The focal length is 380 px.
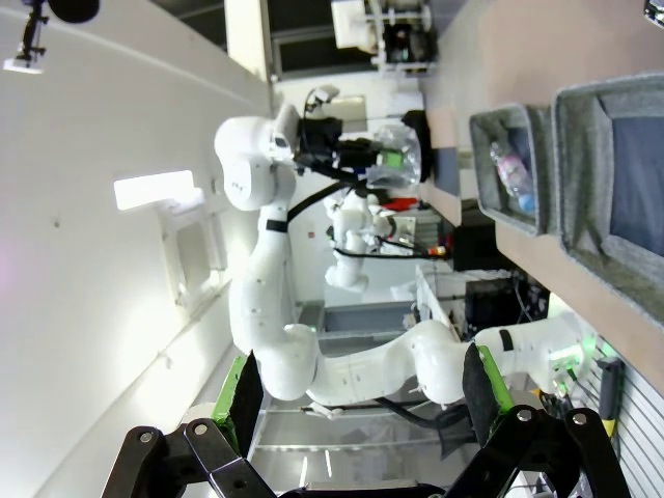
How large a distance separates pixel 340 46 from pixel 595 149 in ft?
14.84

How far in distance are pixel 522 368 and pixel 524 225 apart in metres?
0.34

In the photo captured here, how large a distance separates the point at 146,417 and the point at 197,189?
71.85 inches

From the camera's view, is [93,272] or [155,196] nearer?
[93,272]

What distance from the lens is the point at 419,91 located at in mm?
5008

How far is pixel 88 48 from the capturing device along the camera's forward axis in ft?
5.26

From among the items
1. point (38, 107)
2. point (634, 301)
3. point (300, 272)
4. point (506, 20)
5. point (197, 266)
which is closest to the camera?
point (634, 301)

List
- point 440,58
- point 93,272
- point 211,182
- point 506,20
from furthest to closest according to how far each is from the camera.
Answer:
1. point 440,58
2. point 211,182
3. point 93,272
4. point 506,20

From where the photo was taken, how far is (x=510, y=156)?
0.69m

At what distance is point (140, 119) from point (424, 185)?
189.5 cm

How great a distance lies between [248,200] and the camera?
0.68m

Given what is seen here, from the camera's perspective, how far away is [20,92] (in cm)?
118.5

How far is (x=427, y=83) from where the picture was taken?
15.426ft

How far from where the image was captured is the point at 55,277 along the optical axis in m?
1.47

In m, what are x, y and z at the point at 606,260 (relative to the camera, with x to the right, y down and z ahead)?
(0.369, 0.005, 0.415)

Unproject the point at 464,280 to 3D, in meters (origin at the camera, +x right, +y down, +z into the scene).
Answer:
(1.081, 0.189, 2.939)

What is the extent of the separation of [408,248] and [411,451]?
2.14 m

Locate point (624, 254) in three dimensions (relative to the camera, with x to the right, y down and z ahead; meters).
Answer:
(0.377, -0.003, 0.386)

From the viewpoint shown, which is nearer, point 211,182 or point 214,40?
point 211,182

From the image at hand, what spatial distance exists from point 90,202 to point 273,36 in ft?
13.69

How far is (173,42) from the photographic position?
250.5 cm

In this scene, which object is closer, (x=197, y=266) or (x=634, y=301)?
(x=634, y=301)

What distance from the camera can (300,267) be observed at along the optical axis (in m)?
5.73
